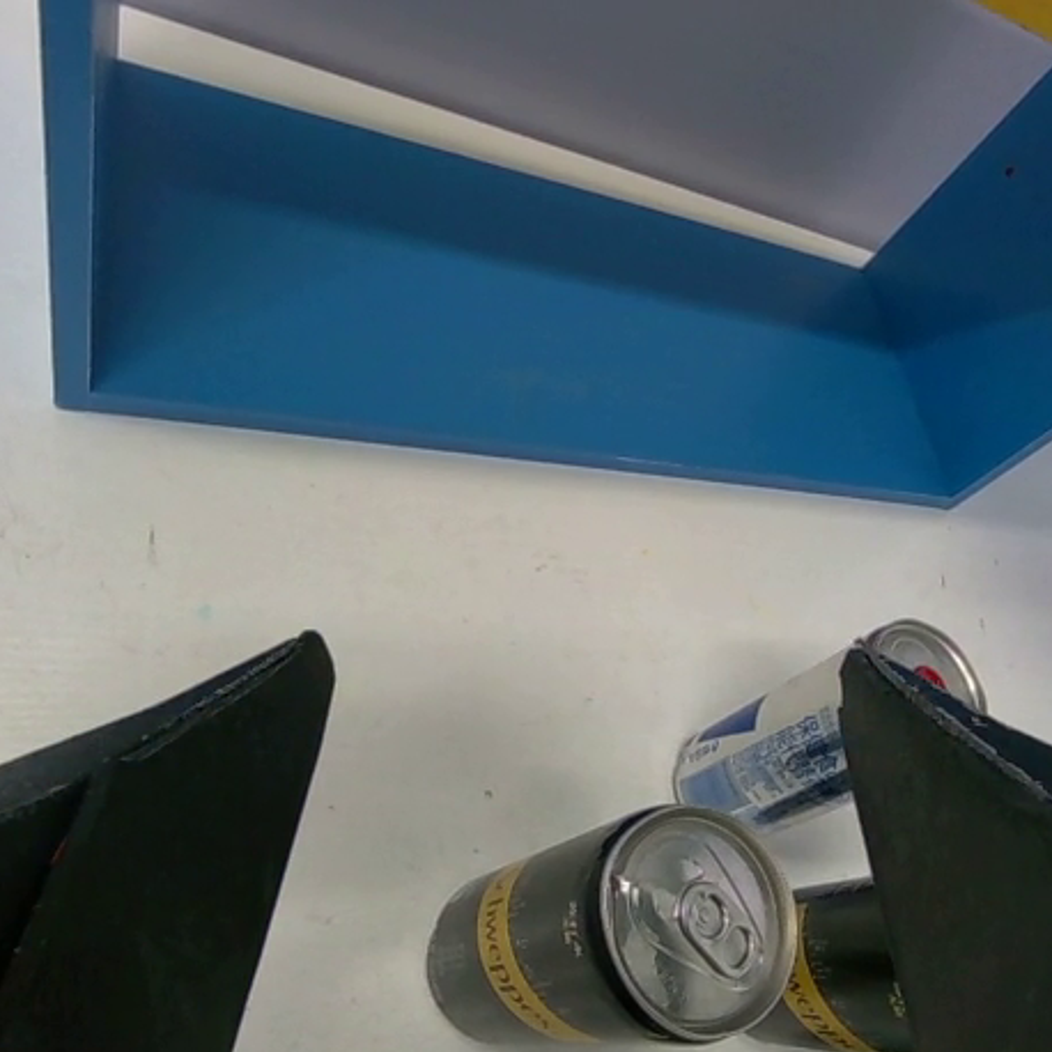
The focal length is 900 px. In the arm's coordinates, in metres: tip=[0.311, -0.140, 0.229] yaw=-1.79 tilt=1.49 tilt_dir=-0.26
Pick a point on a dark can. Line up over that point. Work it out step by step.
Dark can: at (648, 929)
Where the gripper would land: (304, 914)
Offset right in the image ≈ 0.054 m
Offset up in the image ≈ -0.023 m
Image right, in the arm's axes = (cos(yaw), sin(yaw)) = (cos(-1.79), sin(-1.79)) = (-0.217, -0.976)
Image up, in the arm's axes = (-sin(yaw), cos(yaw)) = (0.976, -0.217)
Move = offset right * image right + offset up * image up = 0.054 * (-0.217, -0.976) + (-0.023) * (0.976, -0.217) = (-0.034, -0.048) m
Goal = tip + move = (0.311, -0.140) + (-0.034, -0.048) = (0.277, -0.188) m
Distance to move = sqrt((-0.034)^2 + (-0.048)^2) = 0.059 m
Lined up before the move (within 0.02 m)? 0.059 >= 0.02, so no
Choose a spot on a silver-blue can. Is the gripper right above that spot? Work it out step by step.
Silver-blue can: at (766, 768)
Where the gripper would land: (304, 914)
Offset right in the image ≈ 0.152 m
Offset up in the image ≈ 0.062 m
Image right, in the arm's axes = (cos(yaw), sin(yaw)) = (cos(-1.79), sin(-1.79)) = (-0.217, -0.976)
Image up, in the arm's axes = (-sin(yaw), cos(yaw)) = (0.976, -0.217)
Move = offset right * image right + offset up * image up = 0.152 * (-0.217, -0.976) + 0.062 * (0.976, -0.217) = (0.028, -0.162) m
Goal = tip + move = (0.311, -0.140) + (0.028, -0.162) = (0.339, -0.302) m
Distance to move = sqrt(0.028^2 + (-0.162)^2) = 0.164 m
Lined up (within 0.02 m)? 0.164 >= 0.02, so no
